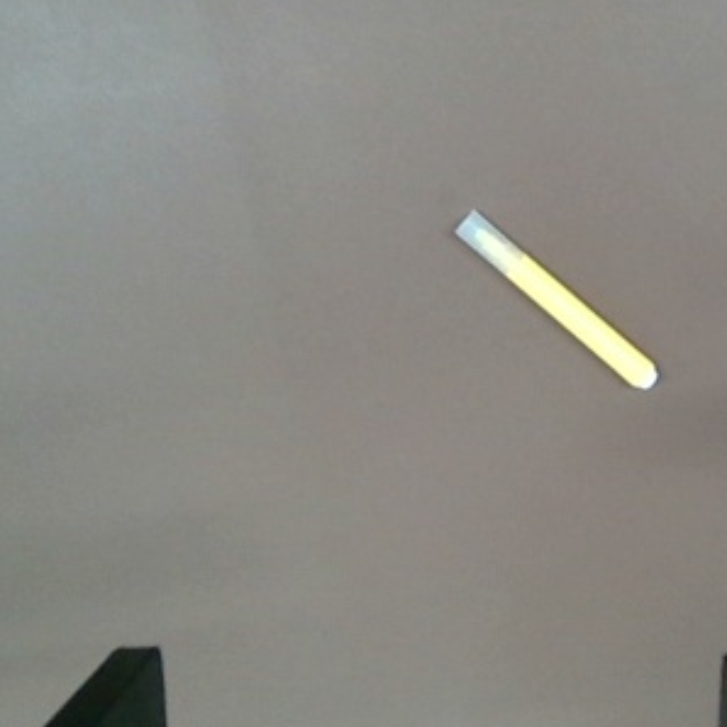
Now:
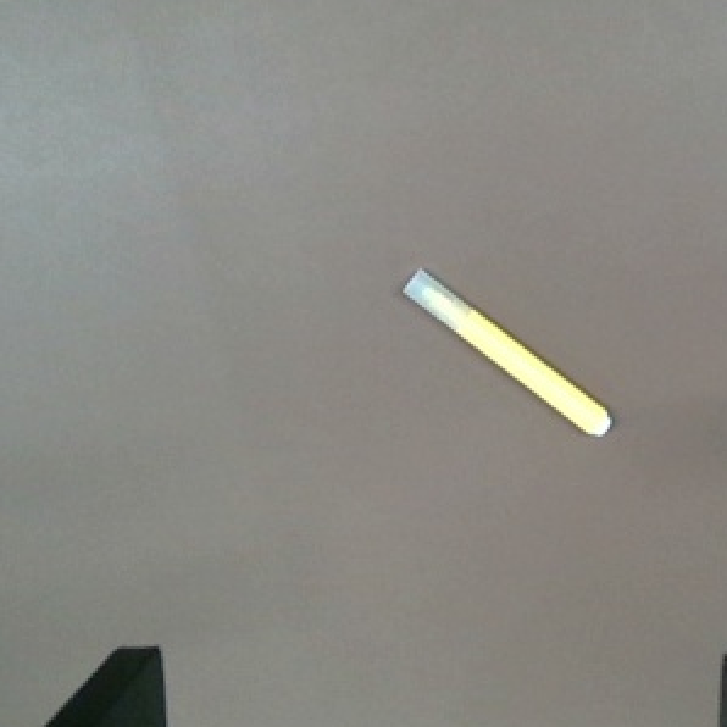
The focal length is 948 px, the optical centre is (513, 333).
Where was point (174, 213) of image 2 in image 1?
[224, 140]
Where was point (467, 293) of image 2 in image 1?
[519, 238]
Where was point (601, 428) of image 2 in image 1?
[647, 381]
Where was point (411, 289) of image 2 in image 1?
[463, 230]
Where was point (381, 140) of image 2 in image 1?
[442, 75]
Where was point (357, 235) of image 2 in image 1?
[411, 172]
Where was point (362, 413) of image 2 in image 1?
[405, 355]
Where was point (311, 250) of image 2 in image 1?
[363, 185]
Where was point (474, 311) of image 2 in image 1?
[526, 255]
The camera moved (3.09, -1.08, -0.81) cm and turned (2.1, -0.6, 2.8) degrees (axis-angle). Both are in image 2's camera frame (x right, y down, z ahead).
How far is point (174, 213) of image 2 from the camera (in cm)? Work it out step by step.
In image 1: (224, 140)
Lens distortion: small
Corrected for the turn = (224, 140) rotated by (-2.1, 0.6, -2.8) degrees = (229, 190)
Shift in x = 229 - 174 = 55 px
Pixels from centre = 229 - 513 = -284 px
Depth = (focal length × move right - pixels from centre × move ahead) / shift = (948 × 3.09 - (-284) × (-0.81)) / 55 = (2929.32 - 230.04) / 55 = 2699.28 / 55 = 49.1 cm
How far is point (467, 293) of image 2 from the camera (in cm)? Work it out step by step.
In image 1: (519, 238)
Lens distortion: small
Corrected for the turn = (519, 238) rotated by (-2.1, 0.6, -2.8) degrees = (525, 273)
Shift in x = 525 - 467 = 58 px
Pixels from centre = 525 - 513 = 12 px
Depth = (focal length × move right - pixels from centre × move ahead) / shift = (948 × 3.09 - 12 × (-0.81)) / 58 = (2929.32 - (-9.72)) / 58 = 2939.04 / 58 = 50.7 cm
